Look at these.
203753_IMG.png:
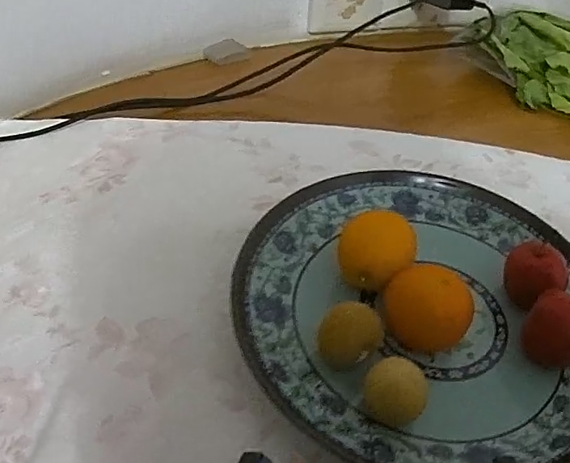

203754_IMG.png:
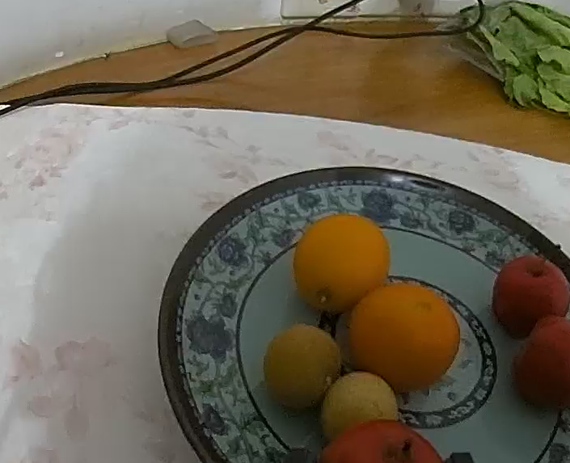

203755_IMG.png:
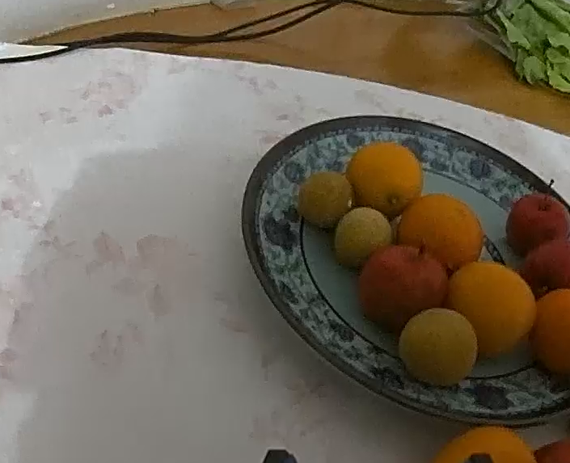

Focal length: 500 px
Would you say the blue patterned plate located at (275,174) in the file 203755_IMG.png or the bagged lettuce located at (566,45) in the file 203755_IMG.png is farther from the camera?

The bagged lettuce.

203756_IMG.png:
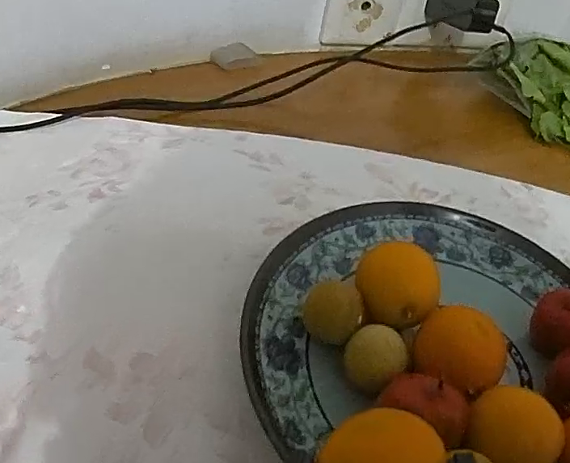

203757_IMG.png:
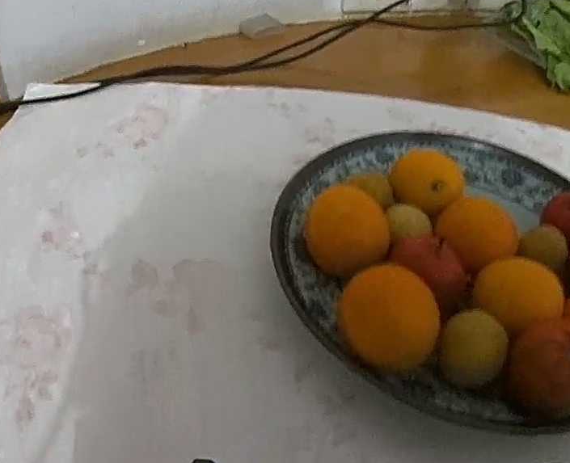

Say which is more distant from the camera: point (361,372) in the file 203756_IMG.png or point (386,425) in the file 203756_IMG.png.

Point (361,372) in the file 203756_IMG.png is the farther one.

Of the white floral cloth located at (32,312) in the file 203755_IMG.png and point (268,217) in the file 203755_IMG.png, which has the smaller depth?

The white floral cloth located at (32,312) in the file 203755_IMG.png is closer to the camera.

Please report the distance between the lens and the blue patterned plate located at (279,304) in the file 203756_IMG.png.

Roughly 0.189 metres from the viewpoint.

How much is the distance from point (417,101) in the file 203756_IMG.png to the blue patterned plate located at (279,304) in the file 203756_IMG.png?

It's about 0.284 metres.

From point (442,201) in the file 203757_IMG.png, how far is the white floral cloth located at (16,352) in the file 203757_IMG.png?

Roughly 0.183 metres.

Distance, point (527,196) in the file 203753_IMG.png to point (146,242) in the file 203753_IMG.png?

Approximately 0.231 metres.

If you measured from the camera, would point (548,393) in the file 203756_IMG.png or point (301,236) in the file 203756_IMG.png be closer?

Point (548,393) in the file 203756_IMG.png is closest.

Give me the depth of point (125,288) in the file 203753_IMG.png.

The depth is 0.220 metres.

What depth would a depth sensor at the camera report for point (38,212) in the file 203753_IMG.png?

About 0.263 metres from the camera.

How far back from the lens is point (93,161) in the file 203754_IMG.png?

0.253 metres from the camera.

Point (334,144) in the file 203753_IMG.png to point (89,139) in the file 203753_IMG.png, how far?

Around 0.168 metres.

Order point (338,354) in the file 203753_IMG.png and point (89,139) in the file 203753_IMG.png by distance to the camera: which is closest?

It's point (338,354) in the file 203753_IMG.png.

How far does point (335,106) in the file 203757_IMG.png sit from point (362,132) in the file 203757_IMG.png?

About 0.039 metres apart.

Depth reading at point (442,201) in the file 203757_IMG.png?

It's roughly 0.198 metres from the lens.

